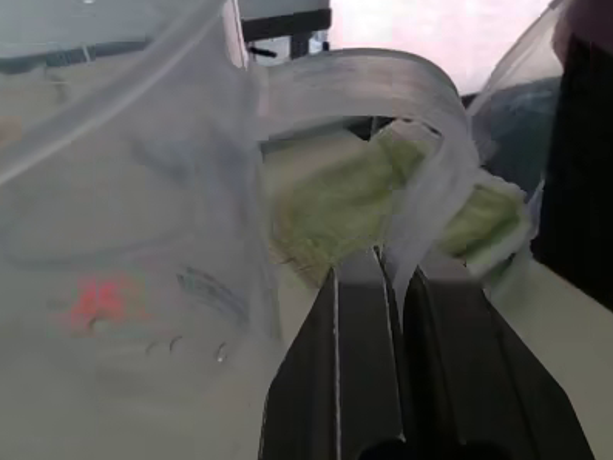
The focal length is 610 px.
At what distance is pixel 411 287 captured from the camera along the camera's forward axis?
0.259 ft

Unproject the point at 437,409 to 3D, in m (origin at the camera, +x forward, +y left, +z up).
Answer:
(0.064, -0.014, -0.019)

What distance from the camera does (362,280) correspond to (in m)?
0.080

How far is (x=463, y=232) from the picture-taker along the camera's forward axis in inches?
13.72

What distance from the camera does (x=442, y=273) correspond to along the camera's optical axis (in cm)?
7.9

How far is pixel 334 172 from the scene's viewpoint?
392mm

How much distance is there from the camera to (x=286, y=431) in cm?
6.2

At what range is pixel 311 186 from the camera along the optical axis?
0.378 m

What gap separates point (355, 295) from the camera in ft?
0.252

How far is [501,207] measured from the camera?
372 millimetres

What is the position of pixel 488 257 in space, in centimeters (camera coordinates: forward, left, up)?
(34.3, -10.2, -1.5)

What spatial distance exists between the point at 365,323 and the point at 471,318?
0.041ft

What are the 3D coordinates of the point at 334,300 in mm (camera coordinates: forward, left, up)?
(76, -3, -9)
